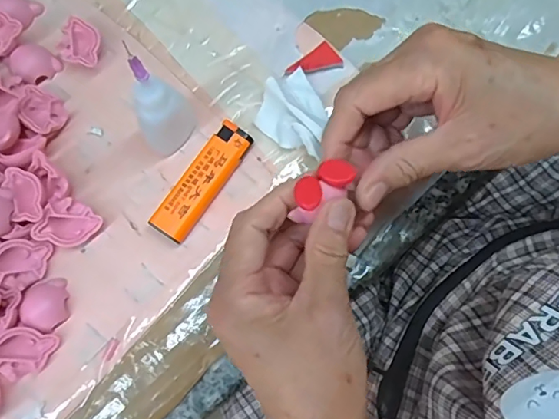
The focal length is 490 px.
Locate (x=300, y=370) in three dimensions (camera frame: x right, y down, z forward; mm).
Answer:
(9, 68, 209)

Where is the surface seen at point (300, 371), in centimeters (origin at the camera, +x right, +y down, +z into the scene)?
(0.9, 6.8, 20.9)

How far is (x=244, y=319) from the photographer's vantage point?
0.21 m

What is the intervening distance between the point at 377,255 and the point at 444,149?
10.4cm

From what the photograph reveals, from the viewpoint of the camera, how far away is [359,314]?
0.38m

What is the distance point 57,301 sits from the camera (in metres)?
0.29

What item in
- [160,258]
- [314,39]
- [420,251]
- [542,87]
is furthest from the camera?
[420,251]

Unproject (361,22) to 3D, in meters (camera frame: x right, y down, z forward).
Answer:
(0.056, -0.129, 0.340)

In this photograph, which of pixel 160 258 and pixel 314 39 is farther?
pixel 314 39

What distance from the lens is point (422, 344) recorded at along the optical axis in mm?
331

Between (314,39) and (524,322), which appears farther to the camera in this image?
(314,39)

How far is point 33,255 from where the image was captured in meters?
0.30

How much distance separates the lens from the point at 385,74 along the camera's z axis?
22.2 cm

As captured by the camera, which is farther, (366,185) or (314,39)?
(314,39)

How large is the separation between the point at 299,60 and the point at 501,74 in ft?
0.48

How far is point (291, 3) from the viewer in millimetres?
343

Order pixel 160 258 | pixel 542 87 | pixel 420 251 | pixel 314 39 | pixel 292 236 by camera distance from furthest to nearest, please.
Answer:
pixel 420 251 → pixel 314 39 → pixel 160 258 → pixel 292 236 → pixel 542 87

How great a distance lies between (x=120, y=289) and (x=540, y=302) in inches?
8.99

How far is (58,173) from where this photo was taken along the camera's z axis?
293 millimetres

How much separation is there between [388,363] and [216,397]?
119mm

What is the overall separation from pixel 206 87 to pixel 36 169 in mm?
117

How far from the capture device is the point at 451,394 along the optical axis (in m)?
0.23

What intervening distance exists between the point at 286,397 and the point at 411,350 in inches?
5.72
